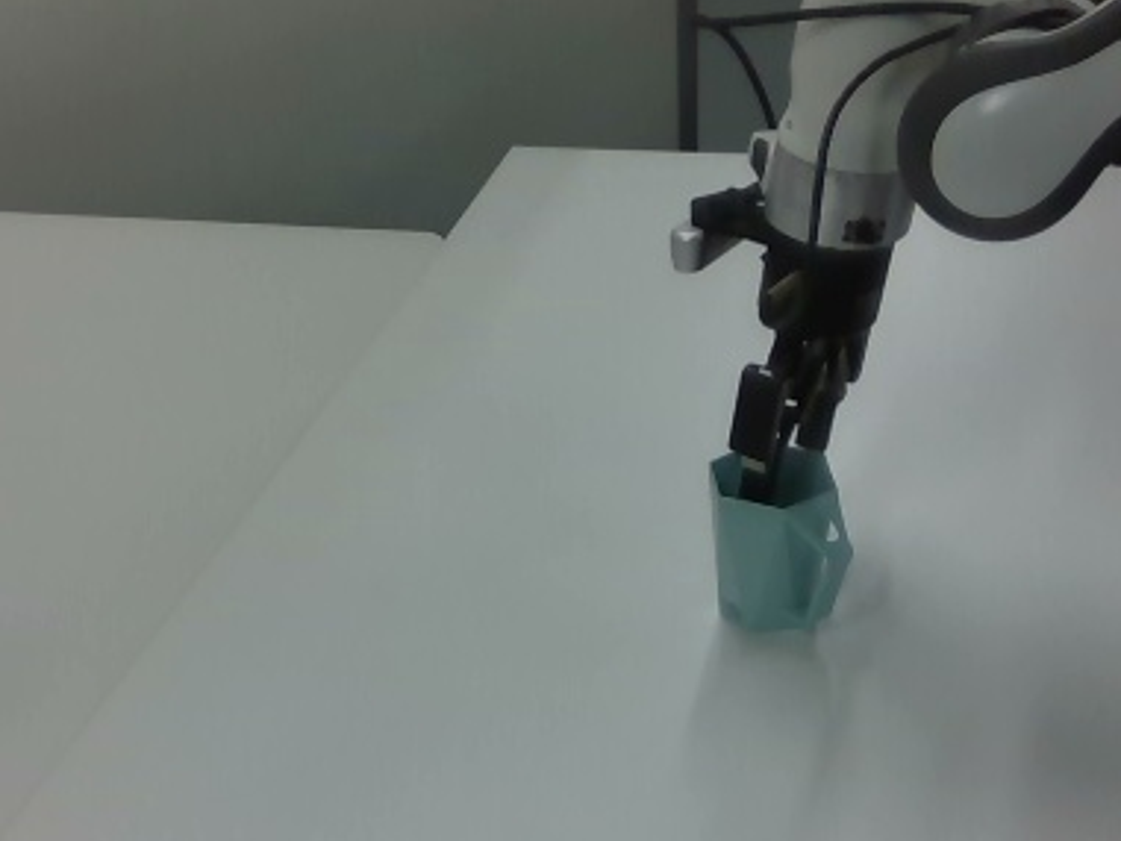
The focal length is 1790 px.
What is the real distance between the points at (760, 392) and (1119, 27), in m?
0.299
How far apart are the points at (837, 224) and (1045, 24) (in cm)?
15.6
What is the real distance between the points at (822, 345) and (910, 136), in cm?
20.5
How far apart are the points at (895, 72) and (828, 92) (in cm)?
3.8
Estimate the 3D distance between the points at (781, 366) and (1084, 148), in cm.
24.2
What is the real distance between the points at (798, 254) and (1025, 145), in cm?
19.5
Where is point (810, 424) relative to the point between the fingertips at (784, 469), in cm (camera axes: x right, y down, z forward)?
2.1, -3.1, 1.7
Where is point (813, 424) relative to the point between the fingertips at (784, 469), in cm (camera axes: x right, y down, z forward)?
2.3, -3.1, 1.5
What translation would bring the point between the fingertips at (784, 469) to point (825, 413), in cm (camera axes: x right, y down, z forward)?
2.9, -3.8, 0.6
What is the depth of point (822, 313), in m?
1.080
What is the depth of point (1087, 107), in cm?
88.2
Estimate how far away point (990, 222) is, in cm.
92.4
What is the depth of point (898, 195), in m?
1.035
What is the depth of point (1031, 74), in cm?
88.5
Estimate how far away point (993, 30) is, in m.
0.941
